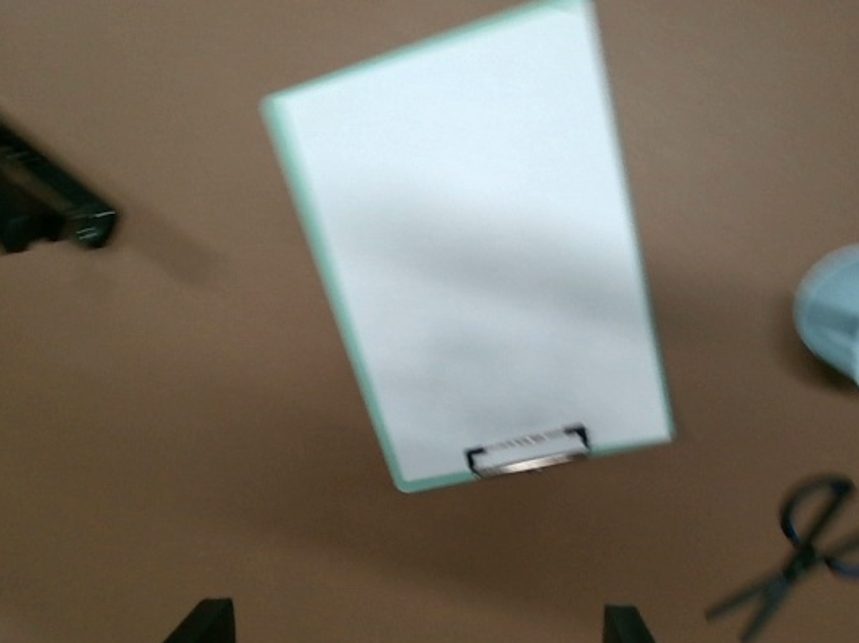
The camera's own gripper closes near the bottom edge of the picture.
Q: fingertips to the clipboard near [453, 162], forward component along the approach axis only? Roughly is fine.
A: Approx. 286 mm.
Q: Need to align with the clipboard: what's my horizontal and vertical correction? Roughly is fine.
A: Shift it 5 mm right and 184 mm up.
